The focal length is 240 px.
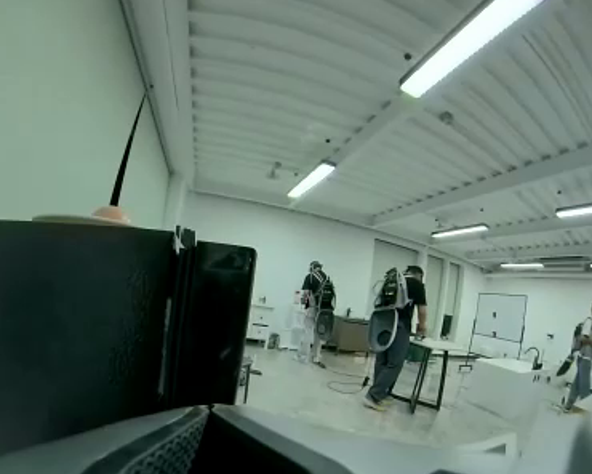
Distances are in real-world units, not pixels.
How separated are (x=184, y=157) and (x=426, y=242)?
4.881 m

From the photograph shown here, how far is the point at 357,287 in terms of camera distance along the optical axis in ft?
16.091

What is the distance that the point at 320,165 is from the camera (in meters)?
2.932

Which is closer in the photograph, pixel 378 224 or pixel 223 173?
pixel 223 173

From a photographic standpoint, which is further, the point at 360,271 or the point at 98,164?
the point at 360,271

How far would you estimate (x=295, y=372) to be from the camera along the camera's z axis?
288.9 cm

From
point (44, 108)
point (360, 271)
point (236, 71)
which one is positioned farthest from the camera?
point (360, 271)

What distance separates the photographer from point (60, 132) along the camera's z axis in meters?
0.671

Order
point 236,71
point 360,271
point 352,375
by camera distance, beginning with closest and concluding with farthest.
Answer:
point 236,71 < point 352,375 < point 360,271

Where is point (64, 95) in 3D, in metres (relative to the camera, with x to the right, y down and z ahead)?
(-0.853, -0.659, 0.657)

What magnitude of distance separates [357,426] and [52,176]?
8.960ft

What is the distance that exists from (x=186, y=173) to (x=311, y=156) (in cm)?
180.6

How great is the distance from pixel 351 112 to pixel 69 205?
262.2 cm

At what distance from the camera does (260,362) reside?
2962mm

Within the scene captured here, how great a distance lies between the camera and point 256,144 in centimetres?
321.2

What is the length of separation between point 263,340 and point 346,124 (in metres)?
3.377

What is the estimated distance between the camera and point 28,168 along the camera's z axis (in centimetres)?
50.7

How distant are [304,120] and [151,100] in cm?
160.4

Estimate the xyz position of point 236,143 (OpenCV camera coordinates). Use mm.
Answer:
(-728, -1264, 3158)

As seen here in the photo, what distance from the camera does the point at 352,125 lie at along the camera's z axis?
2784mm

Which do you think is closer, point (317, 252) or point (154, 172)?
point (154, 172)

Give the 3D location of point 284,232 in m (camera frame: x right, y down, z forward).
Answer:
(-0.216, -0.078, 4.632)

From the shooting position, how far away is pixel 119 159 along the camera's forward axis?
1.361 metres
